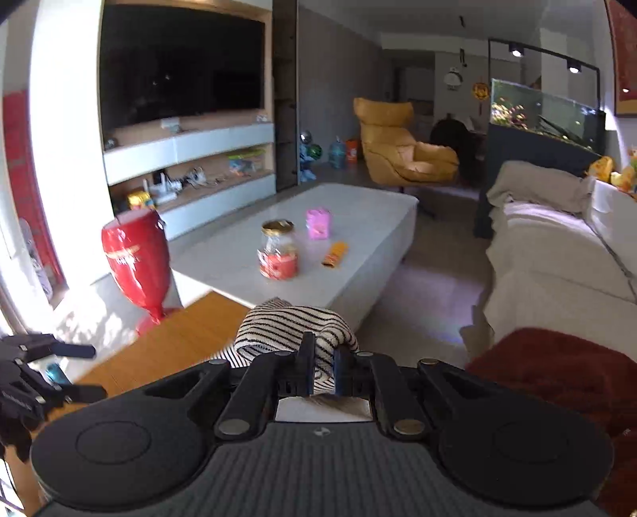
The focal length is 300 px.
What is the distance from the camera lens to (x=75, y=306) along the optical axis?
1257 mm

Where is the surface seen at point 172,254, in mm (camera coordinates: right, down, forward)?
(-1029, -113, 1857)

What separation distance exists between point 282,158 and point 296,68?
1.009 metres

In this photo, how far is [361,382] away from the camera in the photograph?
91mm

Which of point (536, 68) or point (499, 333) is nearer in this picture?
point (499, 333)

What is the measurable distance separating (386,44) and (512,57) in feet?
7.631

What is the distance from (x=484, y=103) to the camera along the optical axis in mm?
4161

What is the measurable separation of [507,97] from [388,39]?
4017 mm

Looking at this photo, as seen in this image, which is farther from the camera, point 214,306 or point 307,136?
point 307,136

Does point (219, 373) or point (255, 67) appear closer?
point (219, 373)

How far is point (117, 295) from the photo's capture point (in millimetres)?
1368

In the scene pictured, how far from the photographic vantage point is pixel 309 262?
88.4 centimetres

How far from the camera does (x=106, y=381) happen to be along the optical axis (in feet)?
1.132

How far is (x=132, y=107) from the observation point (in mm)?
1441

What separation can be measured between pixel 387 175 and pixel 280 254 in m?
1.578

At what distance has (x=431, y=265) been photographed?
65.82 inches

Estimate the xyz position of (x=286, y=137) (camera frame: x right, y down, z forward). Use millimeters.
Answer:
(-368, -1377, 2846)

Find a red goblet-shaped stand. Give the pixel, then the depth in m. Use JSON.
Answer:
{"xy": [135, 258], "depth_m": 0.871}
